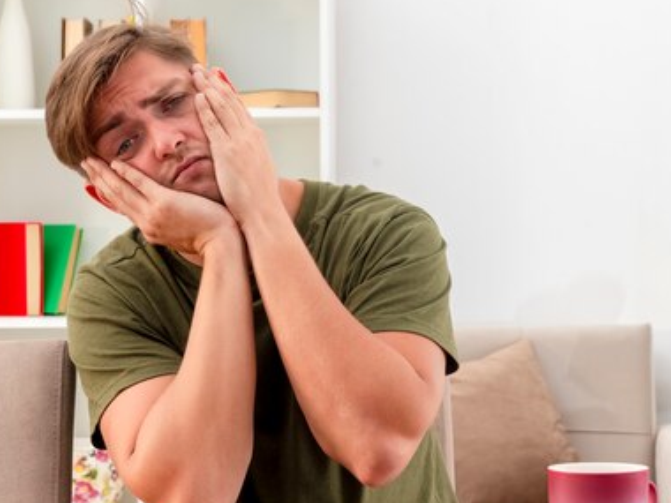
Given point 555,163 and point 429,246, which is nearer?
point 429,246

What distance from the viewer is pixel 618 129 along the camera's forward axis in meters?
3.53

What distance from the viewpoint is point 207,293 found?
60.8 inches

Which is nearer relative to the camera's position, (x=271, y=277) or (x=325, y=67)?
(x=271, y=277)

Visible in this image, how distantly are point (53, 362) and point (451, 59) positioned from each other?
85.5 inches

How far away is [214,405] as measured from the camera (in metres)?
1.45

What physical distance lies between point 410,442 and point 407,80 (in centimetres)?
221

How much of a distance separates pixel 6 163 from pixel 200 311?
2195mm

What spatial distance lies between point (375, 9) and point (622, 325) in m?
1.07

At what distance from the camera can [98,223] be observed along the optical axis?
356cm

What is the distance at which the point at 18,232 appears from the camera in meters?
3.42

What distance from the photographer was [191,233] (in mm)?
1631

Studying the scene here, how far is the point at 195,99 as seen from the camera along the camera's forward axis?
5.60ft

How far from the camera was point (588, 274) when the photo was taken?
355 cm

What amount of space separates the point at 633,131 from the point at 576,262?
0.38 meters

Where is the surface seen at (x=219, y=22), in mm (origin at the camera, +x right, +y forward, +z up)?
(-305, 3551, 606)

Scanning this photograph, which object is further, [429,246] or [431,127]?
[431,127]

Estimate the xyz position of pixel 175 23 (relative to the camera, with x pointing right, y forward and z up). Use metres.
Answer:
(-0.40, 3.41, 0.58)

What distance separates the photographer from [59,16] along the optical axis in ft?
11.8

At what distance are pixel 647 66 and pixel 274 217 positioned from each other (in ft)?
7.13

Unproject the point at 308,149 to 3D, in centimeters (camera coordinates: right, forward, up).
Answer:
(-7, 353, 27)
